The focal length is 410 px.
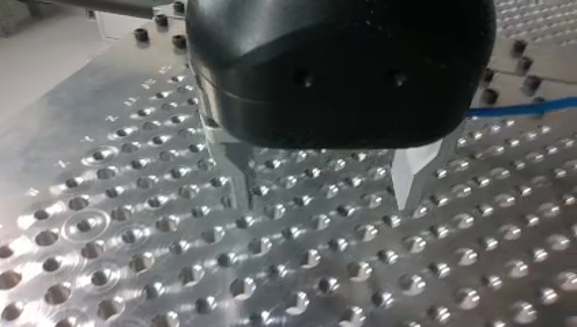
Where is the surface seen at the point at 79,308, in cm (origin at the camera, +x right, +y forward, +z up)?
(-6.8, 13.3, -4.2)

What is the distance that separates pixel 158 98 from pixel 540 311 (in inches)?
8.34

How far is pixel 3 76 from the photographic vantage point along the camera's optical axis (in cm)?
154.6

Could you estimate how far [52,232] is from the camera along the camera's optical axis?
0.158 metres

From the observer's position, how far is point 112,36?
5.806ft

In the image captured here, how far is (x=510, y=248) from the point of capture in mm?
168

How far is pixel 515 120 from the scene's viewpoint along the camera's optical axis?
24.6 centimetres

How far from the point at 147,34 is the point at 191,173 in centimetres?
16.0

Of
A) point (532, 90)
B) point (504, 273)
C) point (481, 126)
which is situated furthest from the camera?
point (532, 90)

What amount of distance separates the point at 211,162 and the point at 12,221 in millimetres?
83

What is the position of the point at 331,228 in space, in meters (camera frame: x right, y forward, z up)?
(0.016, 0.172, -0.022)

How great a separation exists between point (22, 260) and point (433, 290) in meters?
0.148

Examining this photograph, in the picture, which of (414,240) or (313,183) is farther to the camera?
(313,183)

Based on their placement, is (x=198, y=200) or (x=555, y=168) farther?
(x=555, y=168)

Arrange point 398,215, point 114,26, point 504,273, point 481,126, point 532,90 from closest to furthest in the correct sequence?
1. point 504,273
2. point 398,215
3. point 481,126
4. point 532,90
5. point 114,26

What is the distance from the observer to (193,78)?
0.852 feet

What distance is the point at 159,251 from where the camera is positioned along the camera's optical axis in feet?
0.503

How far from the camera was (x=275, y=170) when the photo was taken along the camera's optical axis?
7.80 inches

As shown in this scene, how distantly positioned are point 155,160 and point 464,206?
0.145 m

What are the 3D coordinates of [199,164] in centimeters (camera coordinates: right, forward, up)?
(-4.5, 19.8, 0.6)

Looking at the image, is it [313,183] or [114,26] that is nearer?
[313,183]

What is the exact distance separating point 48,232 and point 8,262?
17 millimetres

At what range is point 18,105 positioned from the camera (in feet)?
4.641
